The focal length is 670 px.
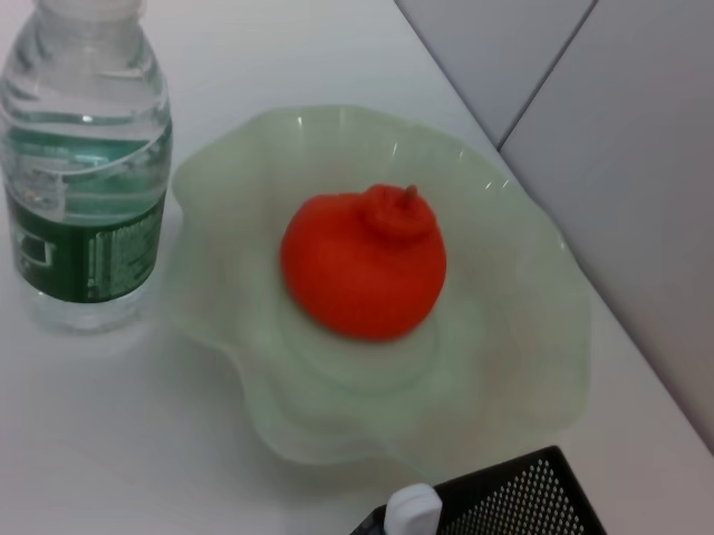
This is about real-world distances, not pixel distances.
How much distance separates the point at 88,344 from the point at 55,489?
6.8 centimetres

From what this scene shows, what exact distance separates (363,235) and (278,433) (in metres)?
0.103

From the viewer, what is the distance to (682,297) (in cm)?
39.5

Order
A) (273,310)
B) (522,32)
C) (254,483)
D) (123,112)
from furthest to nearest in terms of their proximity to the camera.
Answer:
1. (522,32)
2. (273,310)
3. (254,483)
4. (123,112)

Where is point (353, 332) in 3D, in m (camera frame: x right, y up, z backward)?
(-0.006, -0.032, -0.343)

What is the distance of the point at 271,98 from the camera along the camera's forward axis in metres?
0.462

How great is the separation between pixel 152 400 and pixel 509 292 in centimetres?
19.8

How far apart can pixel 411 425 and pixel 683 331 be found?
7.05 inches

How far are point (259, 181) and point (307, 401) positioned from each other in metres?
0.122

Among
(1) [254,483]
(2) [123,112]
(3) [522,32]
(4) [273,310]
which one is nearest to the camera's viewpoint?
(2) [123,112]

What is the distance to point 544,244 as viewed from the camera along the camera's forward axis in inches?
14.90

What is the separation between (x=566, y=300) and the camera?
1.186 ft

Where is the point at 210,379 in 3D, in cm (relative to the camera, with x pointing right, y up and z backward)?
(-7.4, -5.3, -32.6)

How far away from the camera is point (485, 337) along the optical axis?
14.98 inches

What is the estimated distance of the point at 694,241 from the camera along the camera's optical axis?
381 mm

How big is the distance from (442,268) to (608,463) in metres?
0.141

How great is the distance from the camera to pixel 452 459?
1.078 feet

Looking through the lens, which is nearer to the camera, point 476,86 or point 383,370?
point 383,370

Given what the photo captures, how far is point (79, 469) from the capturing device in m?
0.283

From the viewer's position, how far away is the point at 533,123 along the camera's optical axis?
0.467 meters

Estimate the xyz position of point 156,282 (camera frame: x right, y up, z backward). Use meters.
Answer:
(-0.107, -0.007, -0.349)

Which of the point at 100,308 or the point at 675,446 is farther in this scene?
the point at 675,446

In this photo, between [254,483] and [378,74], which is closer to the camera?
[254,483]
